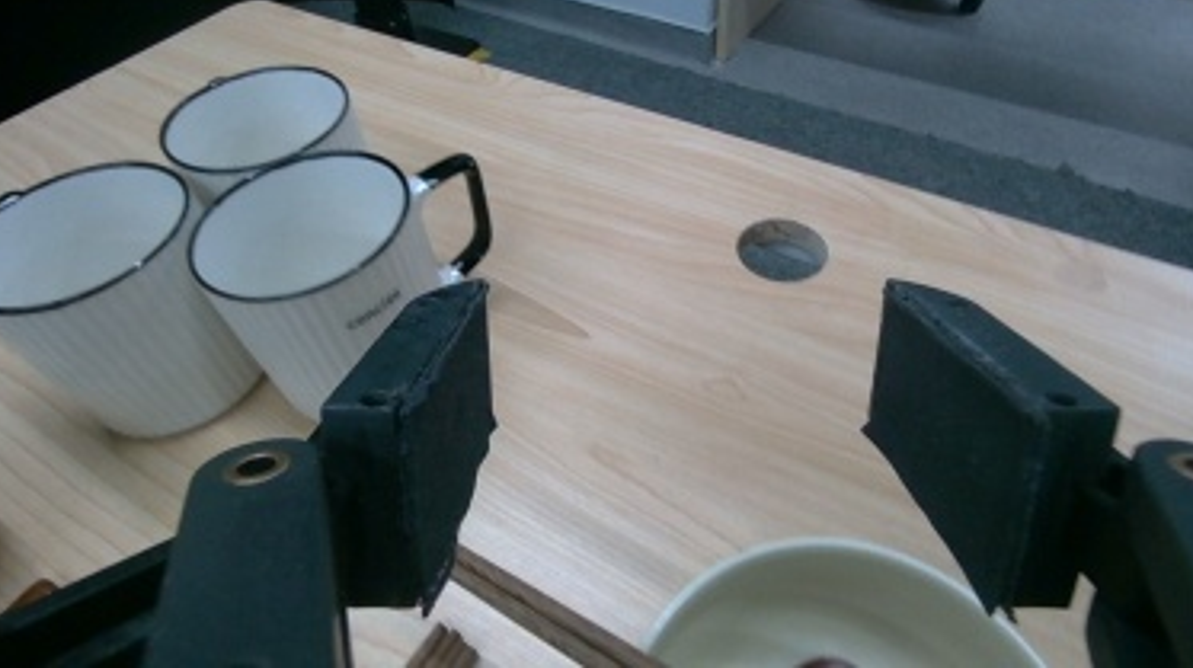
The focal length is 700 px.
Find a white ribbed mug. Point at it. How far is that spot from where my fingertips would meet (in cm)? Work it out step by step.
Where the fingertips would meet: pixel (679, 324), depth ≈ 11.2 cm
White ribbed mug: pixel (68, 266), depth ≈ 30.5 cm
Ahead = object depth − fingertip depth = 30.5 − 11.2 = 19.3 cm
Right of the fingertips ≈ -25.5 cm
Down from the fingertips ≈ -1.4 cm
Straight-line distance = √(ahead² + right² + down²) = √(19.3² + (-25.5)² + (-1.4)²) = 32.0 cm
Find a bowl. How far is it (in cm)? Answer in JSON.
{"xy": [807, 599], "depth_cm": 21.7}
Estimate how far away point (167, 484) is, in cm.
30.4
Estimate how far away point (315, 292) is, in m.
0.250
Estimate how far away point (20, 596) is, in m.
0.266
